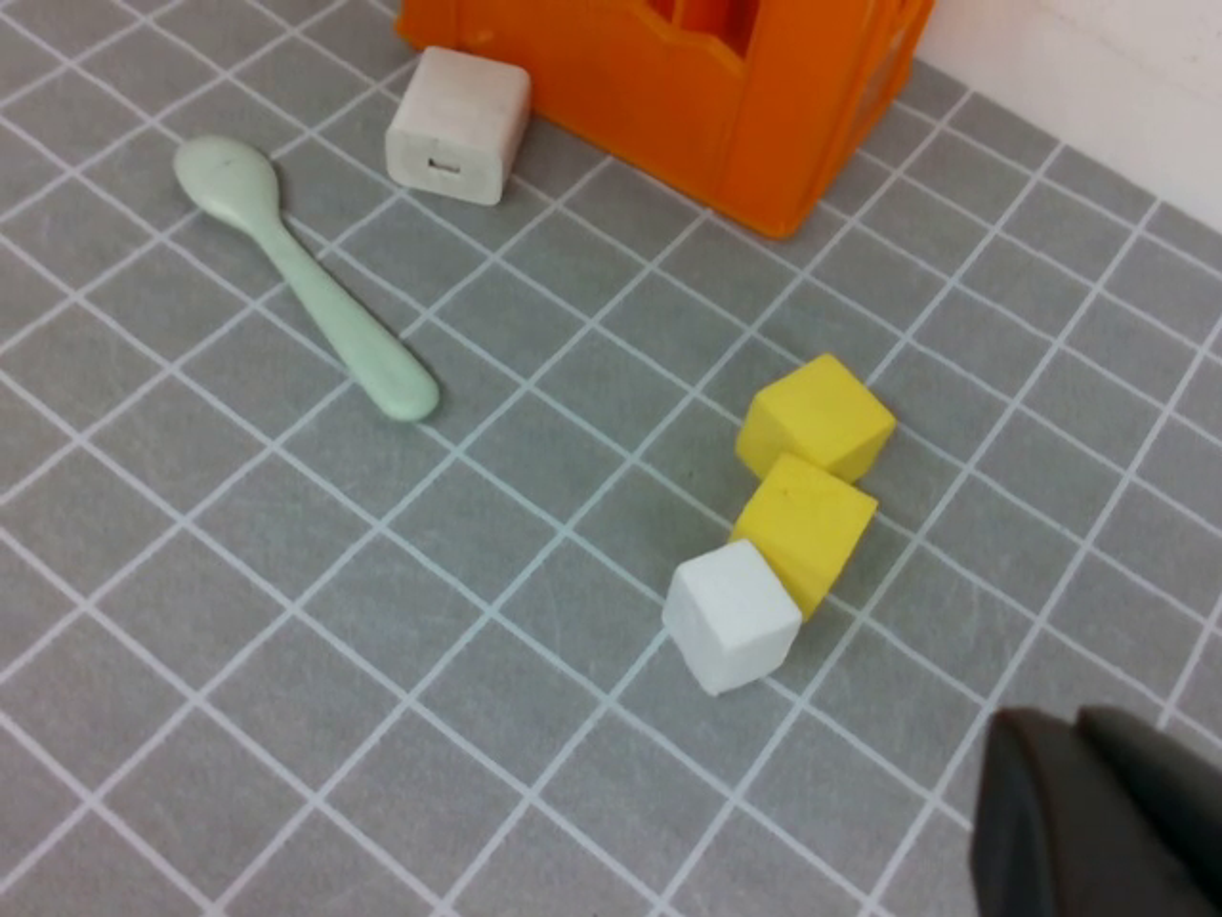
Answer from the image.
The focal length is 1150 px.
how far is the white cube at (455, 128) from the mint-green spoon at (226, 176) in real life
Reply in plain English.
About 93 millimeters, straight-line.
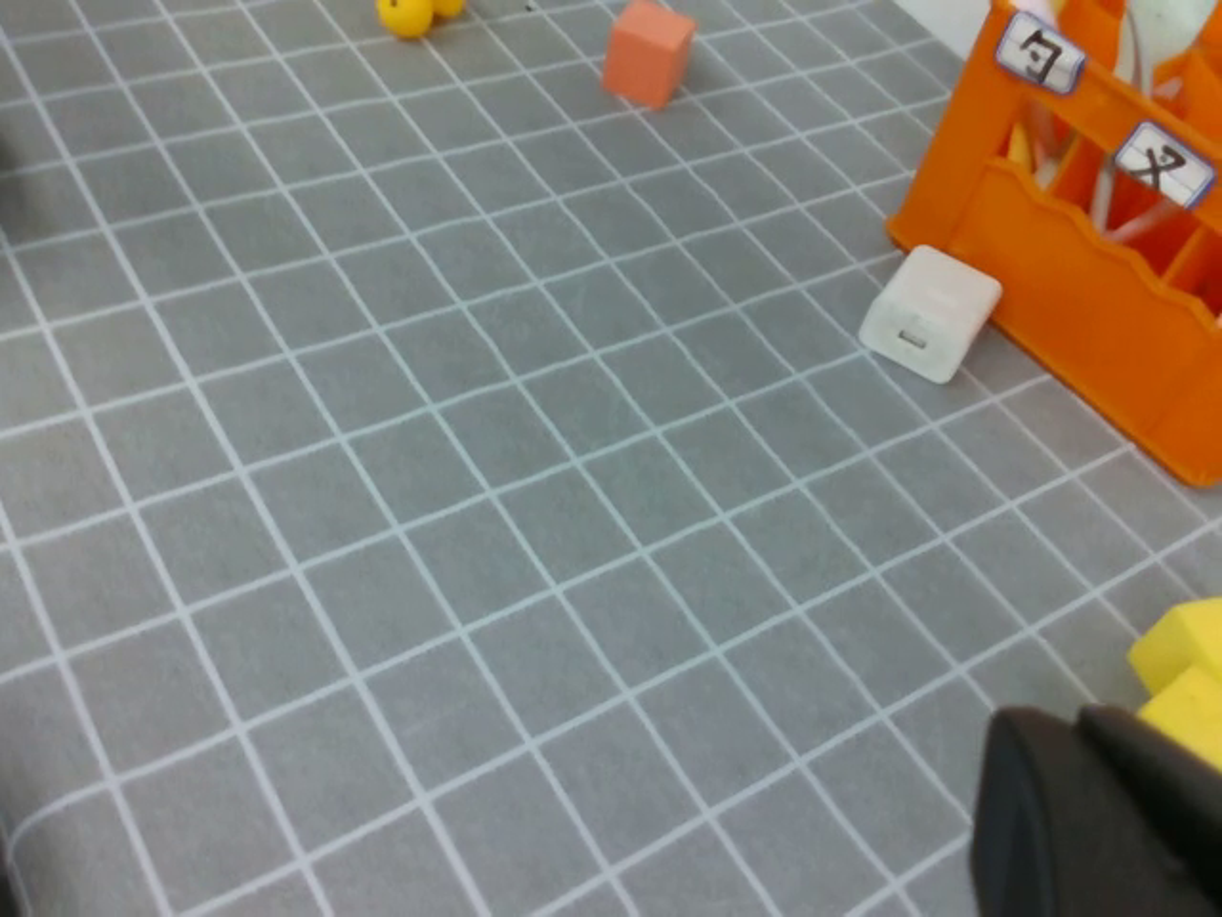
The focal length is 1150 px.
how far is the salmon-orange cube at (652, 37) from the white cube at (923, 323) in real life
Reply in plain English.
About 220 millimeters, straight-line.
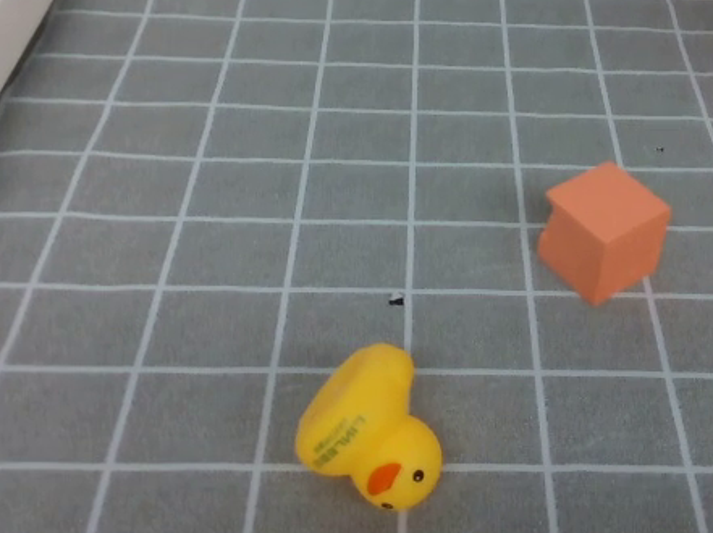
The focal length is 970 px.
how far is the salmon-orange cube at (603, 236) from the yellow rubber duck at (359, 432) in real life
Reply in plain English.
About 129 millimeters, straight-line.
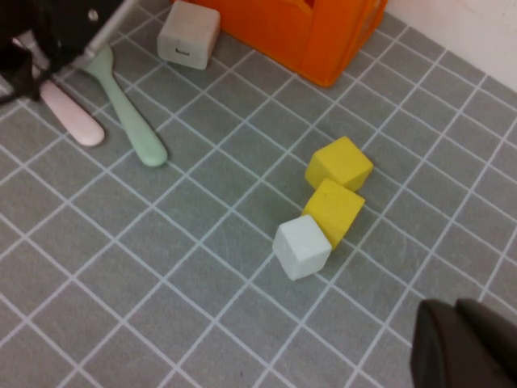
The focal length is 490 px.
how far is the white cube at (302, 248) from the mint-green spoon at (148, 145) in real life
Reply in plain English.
About 163 millimeters, straight-line.
